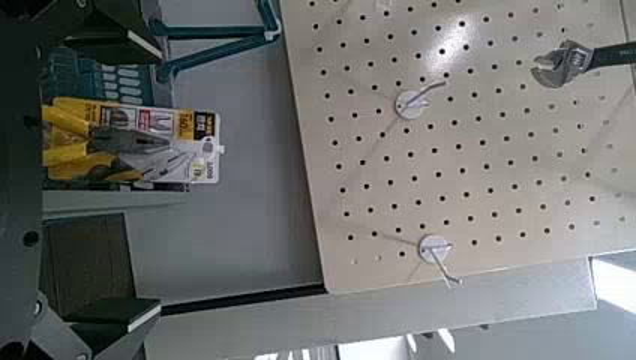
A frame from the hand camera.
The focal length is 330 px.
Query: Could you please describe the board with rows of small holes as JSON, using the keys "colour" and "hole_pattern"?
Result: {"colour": "beige", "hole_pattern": "regular grid"}
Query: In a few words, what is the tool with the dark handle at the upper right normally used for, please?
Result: Turning nuts and bolts
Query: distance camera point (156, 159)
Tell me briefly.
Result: Around 0.229 m.
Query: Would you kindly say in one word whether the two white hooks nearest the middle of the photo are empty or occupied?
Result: Empty
